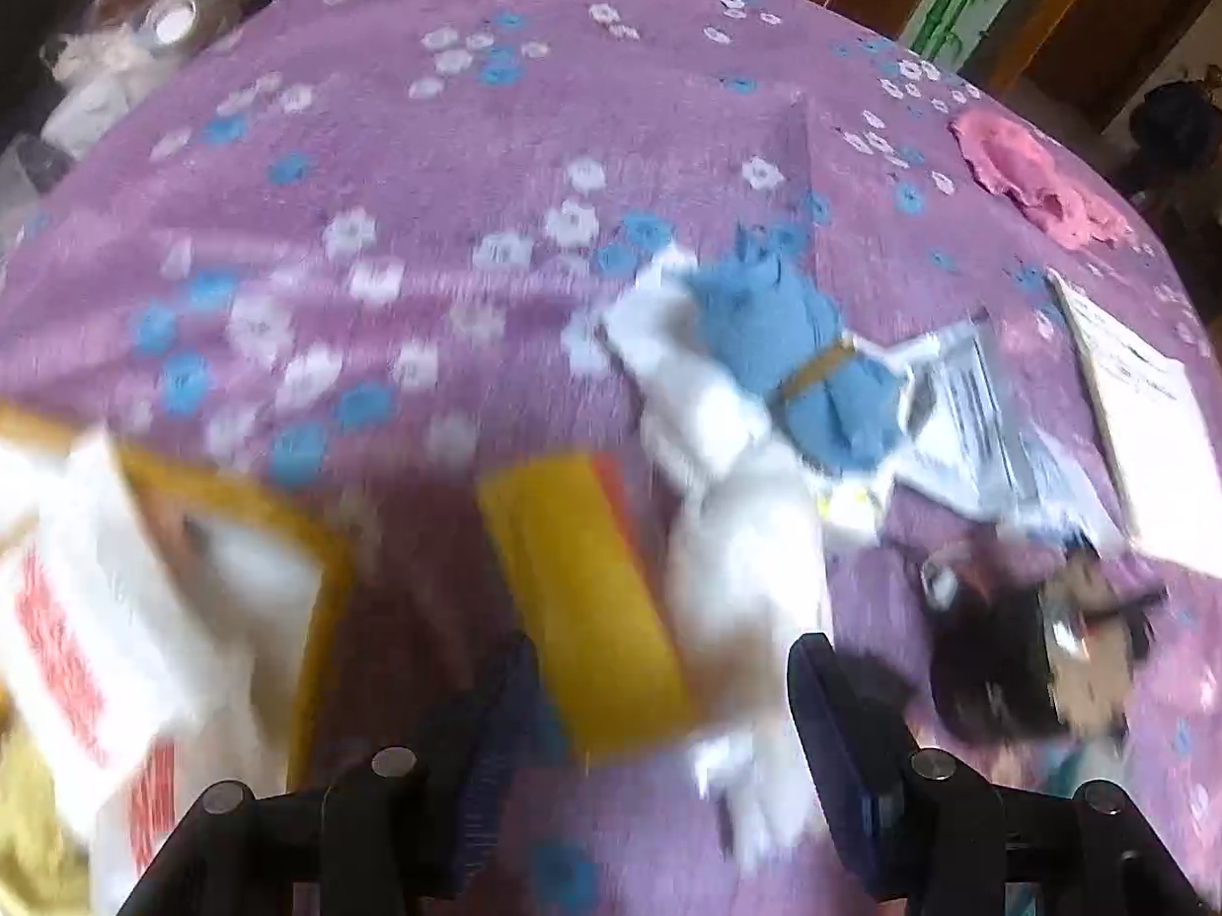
Suppose someone pokes the yellow-rimmed tray near <315, 554> so it slides left in the picture; does it go away from the centre or toward the centre of the frame? Answer: away from the centre
Nudging the yellow-rimmed tray near <315, 554> so it sits nearer the image's vertical centre line means moving it which way, right or left? Answer: right
